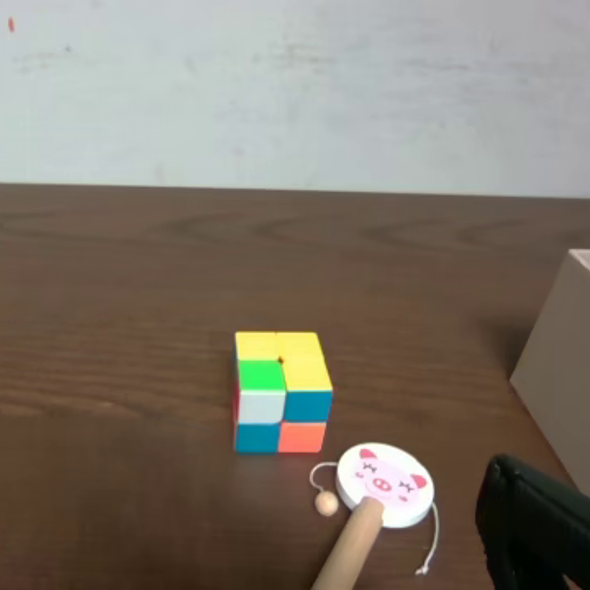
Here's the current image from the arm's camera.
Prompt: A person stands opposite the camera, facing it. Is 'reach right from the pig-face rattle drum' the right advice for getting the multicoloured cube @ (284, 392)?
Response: yes

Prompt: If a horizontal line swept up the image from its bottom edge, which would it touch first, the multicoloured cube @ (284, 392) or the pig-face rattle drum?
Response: the pig-face rattle drum

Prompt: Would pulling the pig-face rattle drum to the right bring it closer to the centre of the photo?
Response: no

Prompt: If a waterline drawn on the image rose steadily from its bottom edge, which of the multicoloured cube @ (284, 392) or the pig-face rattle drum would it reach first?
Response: the pig-face rattle drum

